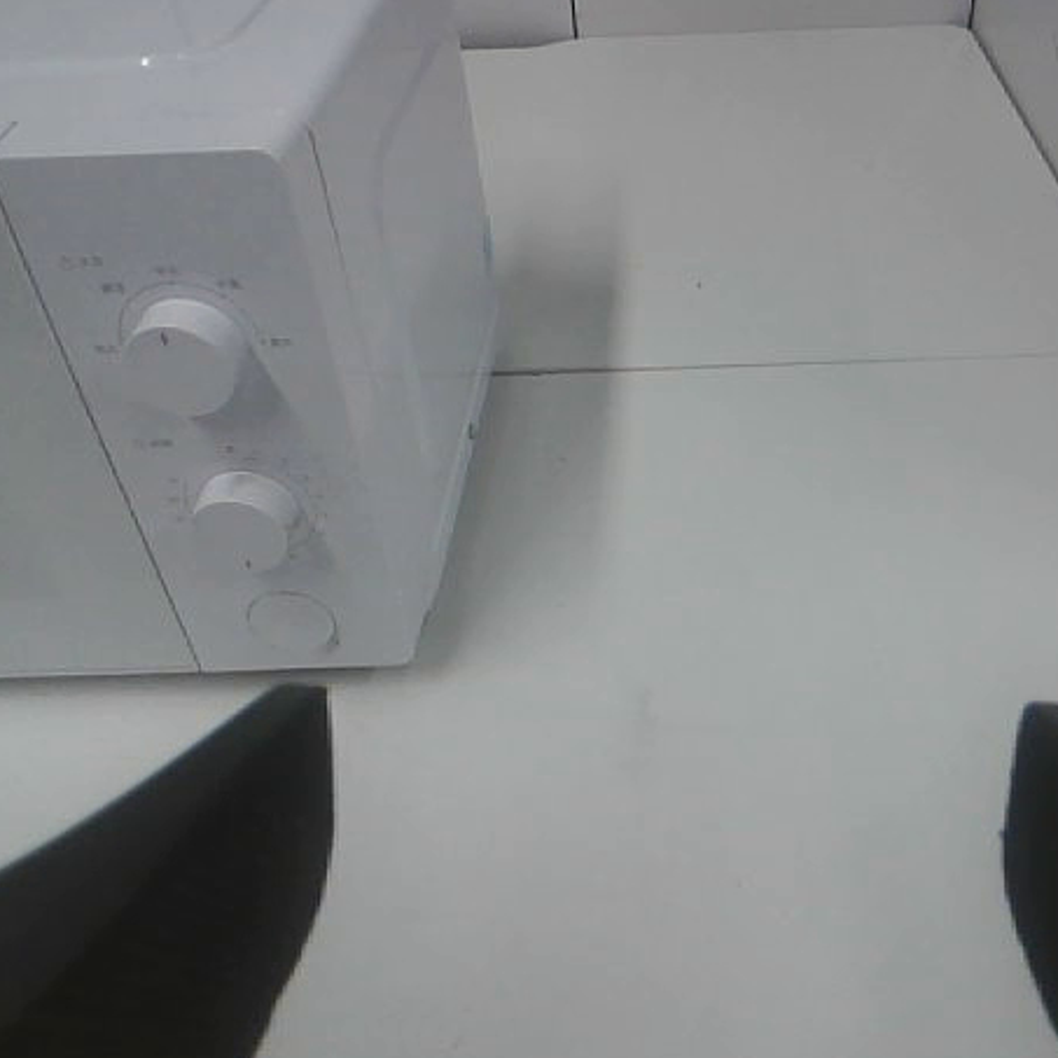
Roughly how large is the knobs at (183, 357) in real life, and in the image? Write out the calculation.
Real size ≈ 4.0 cm
Endpoints: (161, 409), (207, 304)
Size in the image = √((207 - 161)² + (409 - 304)²) = 115 px
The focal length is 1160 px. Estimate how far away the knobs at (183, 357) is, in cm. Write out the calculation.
Distance from the camera = focal length · real size / size in the image = 1160 · 4.0 / 115 = 40.3 cm
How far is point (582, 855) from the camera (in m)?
0.45
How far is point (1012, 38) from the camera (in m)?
0.96
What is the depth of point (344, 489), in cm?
44.4
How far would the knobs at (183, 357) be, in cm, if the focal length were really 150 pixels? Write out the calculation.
Distance from the camera = focal length · real size / size in the image = 150 · 4.0 / 115 = 5.2 cm
